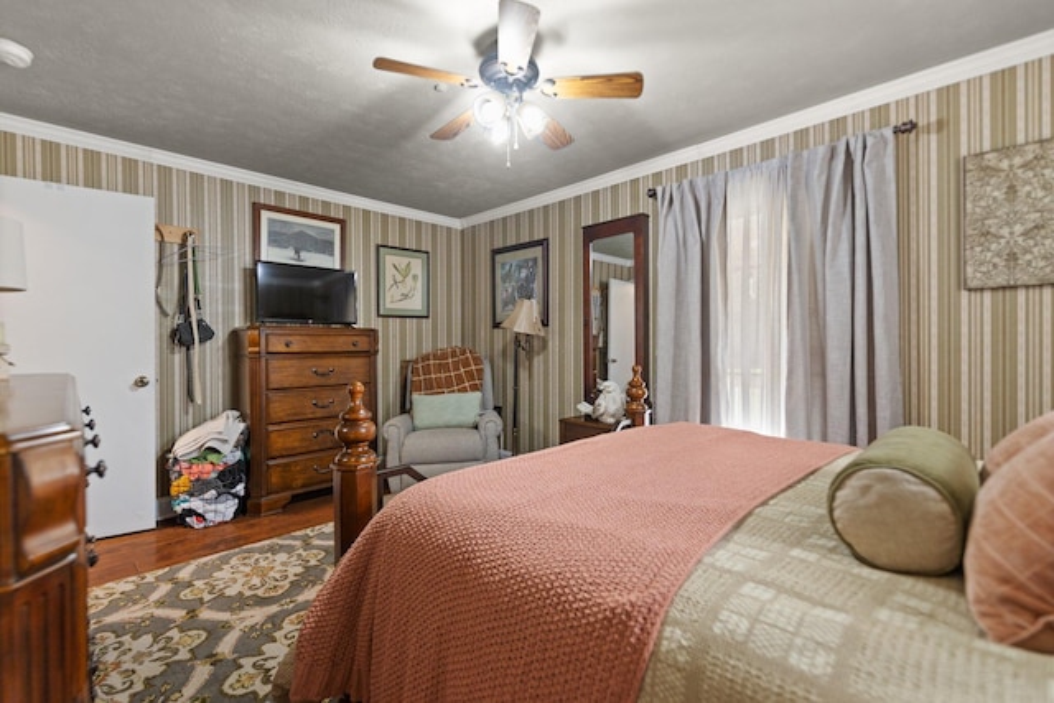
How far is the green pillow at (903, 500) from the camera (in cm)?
80.6
